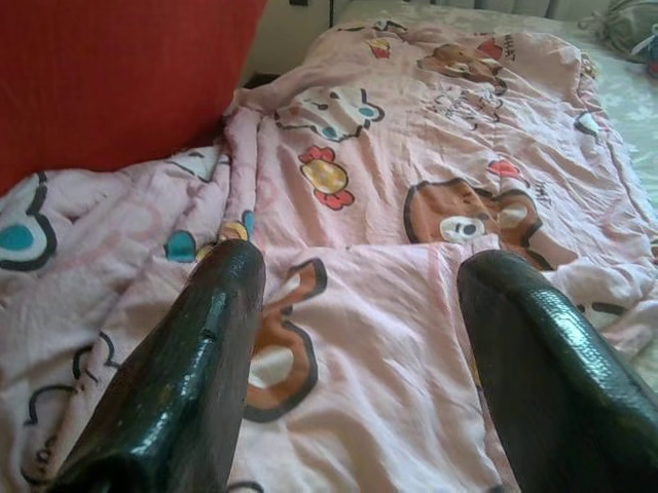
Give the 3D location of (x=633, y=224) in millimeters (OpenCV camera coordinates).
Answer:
(409, -30, 555)

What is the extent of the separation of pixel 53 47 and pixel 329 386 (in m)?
0.340

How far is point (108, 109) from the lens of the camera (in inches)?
16.70

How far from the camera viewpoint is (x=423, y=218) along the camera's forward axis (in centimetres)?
54.5

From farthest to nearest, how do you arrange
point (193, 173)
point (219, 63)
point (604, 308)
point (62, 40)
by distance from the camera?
1. point (219, 63)
2. point (193, 173)
3. point (604, 308)
4. point (62, 40)

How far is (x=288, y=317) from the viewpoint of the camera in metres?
0.344

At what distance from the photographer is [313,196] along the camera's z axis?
1.820 feet

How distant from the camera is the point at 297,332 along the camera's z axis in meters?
0.337

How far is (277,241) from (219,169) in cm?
13.7

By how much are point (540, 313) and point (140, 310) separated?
351 mm

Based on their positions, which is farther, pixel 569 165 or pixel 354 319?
pixel 569 165

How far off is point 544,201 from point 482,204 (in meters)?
0.090

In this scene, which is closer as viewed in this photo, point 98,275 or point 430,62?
point 98,275

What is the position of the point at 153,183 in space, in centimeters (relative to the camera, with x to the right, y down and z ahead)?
(-19.4, -6.9, 45.5)

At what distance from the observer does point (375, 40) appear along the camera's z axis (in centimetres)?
94.2

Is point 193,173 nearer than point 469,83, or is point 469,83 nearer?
point 193,173

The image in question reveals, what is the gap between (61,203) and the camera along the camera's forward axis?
1.265 feet

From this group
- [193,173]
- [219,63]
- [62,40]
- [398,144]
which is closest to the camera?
[62,40]

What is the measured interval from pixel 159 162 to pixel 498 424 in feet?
1.613

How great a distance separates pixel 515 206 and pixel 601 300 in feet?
0.560

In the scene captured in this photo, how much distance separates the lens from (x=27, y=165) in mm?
372

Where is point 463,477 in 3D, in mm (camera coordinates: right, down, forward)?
(103, 179, 320)

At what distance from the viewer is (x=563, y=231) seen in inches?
21.17
